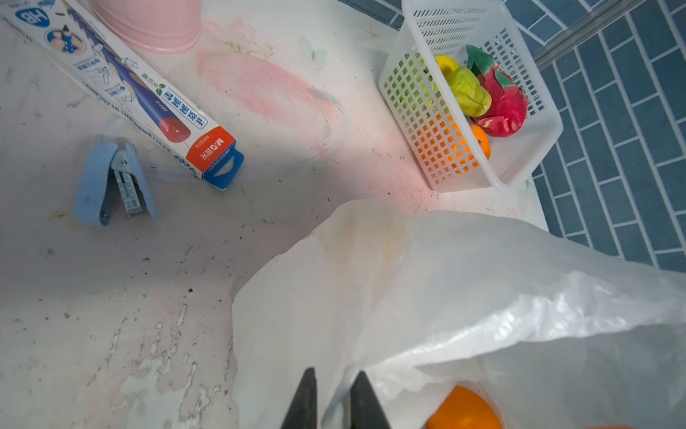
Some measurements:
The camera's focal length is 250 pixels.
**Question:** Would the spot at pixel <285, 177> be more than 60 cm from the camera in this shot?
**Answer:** No.

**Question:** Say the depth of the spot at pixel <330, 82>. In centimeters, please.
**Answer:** I'd estimate 36.5 cm.

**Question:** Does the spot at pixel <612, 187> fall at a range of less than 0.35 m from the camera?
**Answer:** No.

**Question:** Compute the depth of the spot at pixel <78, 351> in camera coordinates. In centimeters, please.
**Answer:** Approximately 16.6 cm.

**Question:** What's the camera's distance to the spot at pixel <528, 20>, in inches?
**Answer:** It's about 22.5 in away.

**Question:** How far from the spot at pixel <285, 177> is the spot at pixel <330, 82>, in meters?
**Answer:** About 0.162 m, straight-line.

